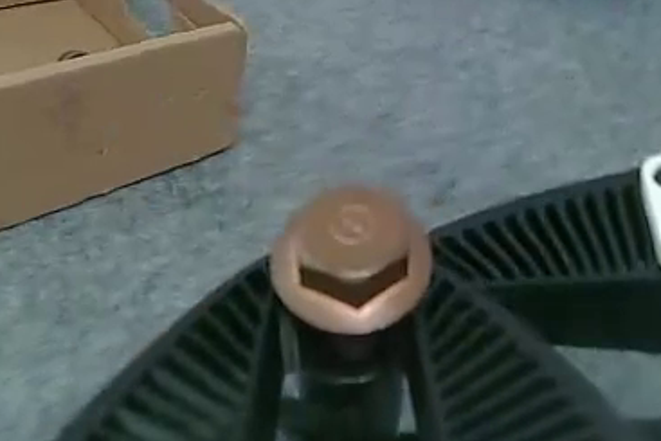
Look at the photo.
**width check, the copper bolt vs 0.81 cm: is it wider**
yes

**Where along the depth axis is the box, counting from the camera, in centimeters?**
30.1

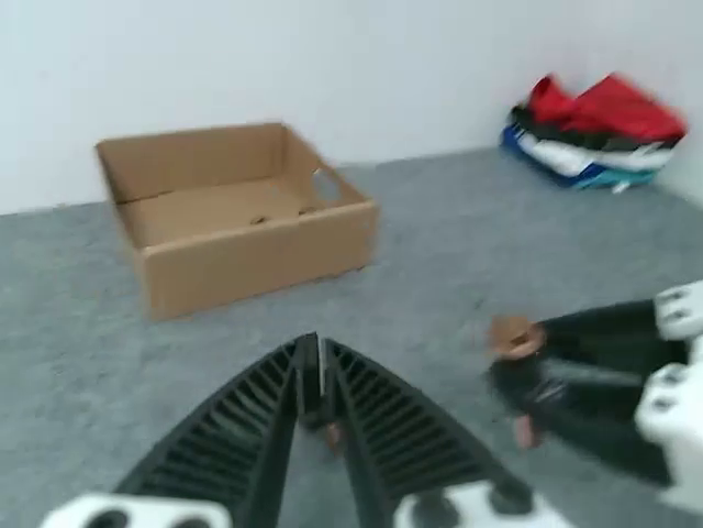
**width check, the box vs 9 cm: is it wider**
yes

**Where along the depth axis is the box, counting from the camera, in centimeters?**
49.8

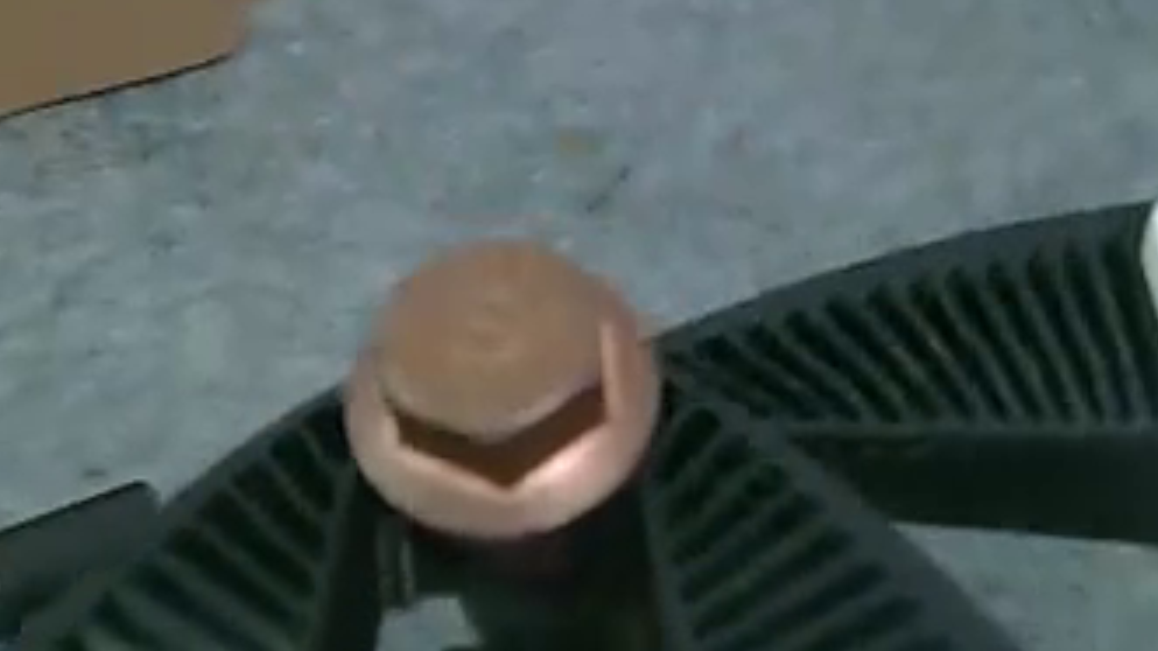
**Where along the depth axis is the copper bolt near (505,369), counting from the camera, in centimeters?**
10.4

